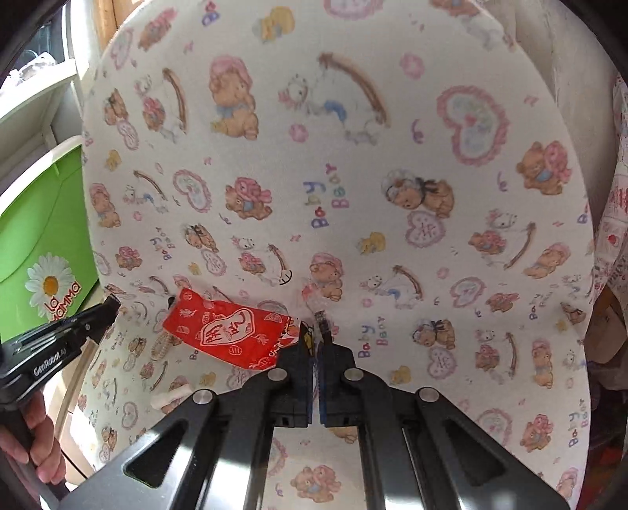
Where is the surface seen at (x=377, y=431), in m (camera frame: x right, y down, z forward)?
(0.017, 0.045, 0.052)

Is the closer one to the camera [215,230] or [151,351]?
[215,230]

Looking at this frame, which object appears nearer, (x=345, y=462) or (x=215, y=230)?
(x=345, y=462)

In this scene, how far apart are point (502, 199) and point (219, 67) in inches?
6.03

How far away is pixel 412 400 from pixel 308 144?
11.8cm

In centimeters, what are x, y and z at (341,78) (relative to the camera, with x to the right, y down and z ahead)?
(1.1, -7.7, 7.7)

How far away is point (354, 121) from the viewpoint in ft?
0.302

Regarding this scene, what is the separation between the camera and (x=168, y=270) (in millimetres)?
221

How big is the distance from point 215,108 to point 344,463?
0.227 m

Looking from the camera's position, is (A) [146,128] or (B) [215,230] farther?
(B) [215,230]

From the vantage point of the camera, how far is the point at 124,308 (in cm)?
27.6

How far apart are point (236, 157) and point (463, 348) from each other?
0.210 meters

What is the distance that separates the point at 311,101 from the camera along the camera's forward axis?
0.089m

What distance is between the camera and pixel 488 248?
12.0 centimetres

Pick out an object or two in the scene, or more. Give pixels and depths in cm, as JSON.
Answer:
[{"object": "small white scrap", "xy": [169, 397], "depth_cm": 17.2}, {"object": "bear-print sheet", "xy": [353, 176], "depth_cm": 11.6}, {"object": "red snack wrapper", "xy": [232, 334], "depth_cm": 19.3}]

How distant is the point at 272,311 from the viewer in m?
0.219

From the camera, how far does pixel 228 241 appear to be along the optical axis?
0.171m

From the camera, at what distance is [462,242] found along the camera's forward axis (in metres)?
0.125
